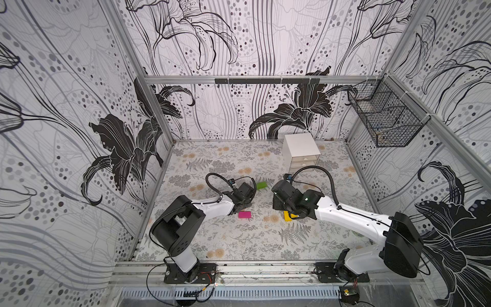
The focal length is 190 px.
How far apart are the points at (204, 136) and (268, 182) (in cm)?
53.8
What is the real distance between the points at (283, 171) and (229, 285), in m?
0.616
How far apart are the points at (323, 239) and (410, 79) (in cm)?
78.7
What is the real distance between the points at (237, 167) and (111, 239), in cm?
65.6
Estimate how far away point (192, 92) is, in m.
1.013
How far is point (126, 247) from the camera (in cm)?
85.0
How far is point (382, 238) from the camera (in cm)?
43.7
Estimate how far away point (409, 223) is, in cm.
44.3
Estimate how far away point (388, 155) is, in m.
0.935
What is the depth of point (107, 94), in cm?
71.4
